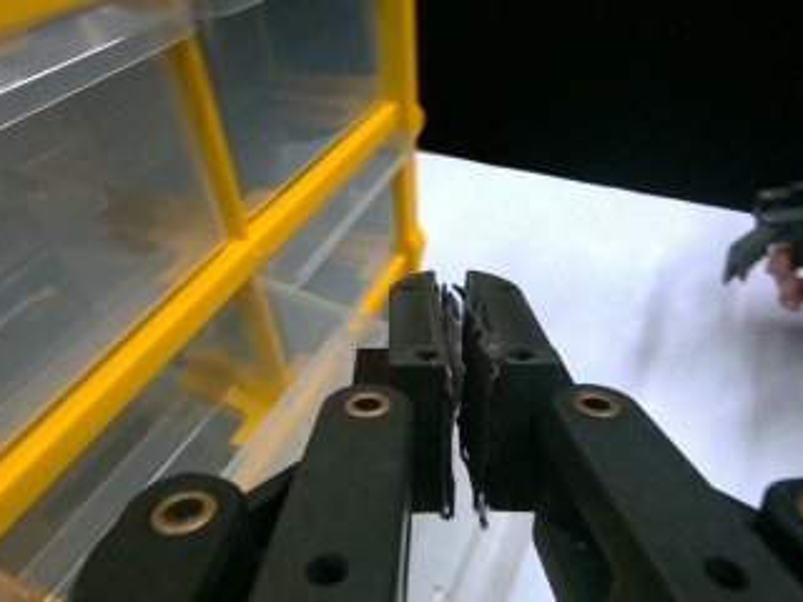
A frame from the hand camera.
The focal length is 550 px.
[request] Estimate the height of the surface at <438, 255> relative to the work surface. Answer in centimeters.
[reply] roughly 0.0 centimeters
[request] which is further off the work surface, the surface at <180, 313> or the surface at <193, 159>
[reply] the surface at <193, 159>
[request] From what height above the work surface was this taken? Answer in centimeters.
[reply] roughly 33.0 centimeters
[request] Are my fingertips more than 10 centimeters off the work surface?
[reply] yep
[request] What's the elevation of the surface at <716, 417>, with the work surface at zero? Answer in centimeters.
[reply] roughly 0.0 centimeters
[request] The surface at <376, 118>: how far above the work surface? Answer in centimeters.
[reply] roughly 21.4 centimeters
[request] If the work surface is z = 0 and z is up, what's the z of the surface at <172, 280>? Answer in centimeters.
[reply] roughly 22.1 centimeters
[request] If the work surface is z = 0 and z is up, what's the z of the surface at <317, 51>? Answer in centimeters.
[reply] roughly 25.5 centimeters
